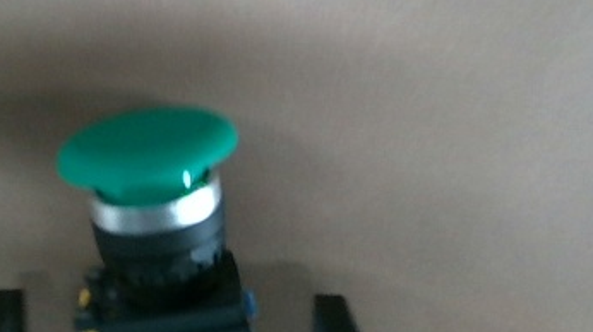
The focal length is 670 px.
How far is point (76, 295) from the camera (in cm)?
16.9
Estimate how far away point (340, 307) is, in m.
0.144
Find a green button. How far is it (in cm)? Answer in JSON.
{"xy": [146, 156], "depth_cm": 14.0}
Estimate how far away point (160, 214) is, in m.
0.139
